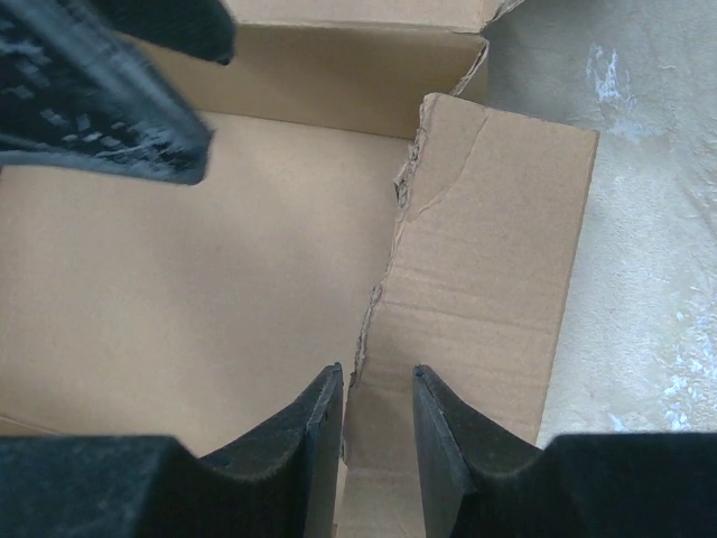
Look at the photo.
- Which is nearest the camera out of pixel <582, 147> and pixel <568, 513>?
A. pixel <568, 513> B. pixel <582, 147>
- A.
- Which is nearest the camera out of pixel <465, 119> and pixel <167, 341>?
A. pixel <465, 119> B. pixel <167, 341>
- A.
- Q: distance between pixel <198, 235> and pixel <167, 341>?
A. 5.5 centimeters B. 9.5 centimeters
- A.
